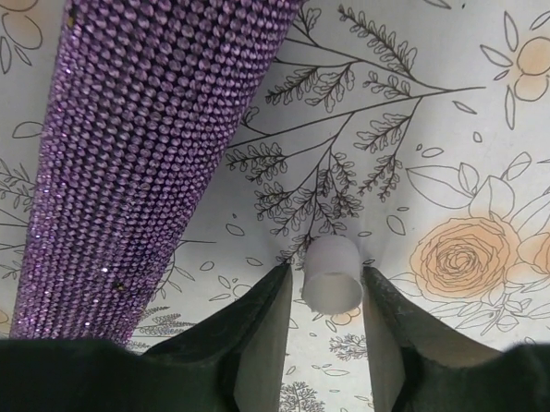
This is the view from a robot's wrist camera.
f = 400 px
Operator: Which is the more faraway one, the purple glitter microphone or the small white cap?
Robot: the small white cap
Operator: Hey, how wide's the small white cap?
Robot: 18 mm
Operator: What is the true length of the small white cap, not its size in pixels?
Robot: 27 mm
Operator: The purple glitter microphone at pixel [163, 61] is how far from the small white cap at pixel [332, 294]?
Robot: 87 mm
